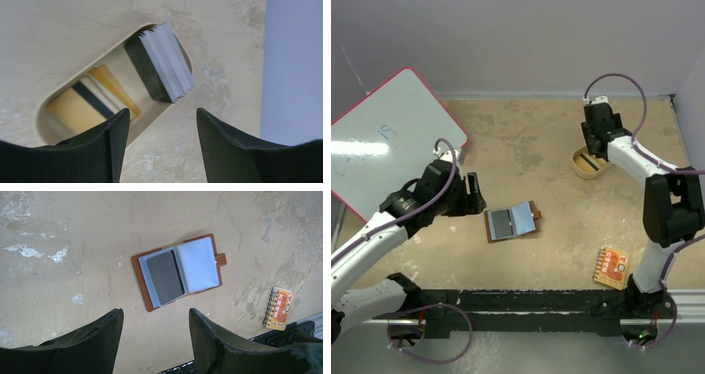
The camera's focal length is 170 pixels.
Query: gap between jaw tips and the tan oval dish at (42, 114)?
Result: The distance separating the tan oval dish at (42, 114) from the fingertips is 5.8 in.
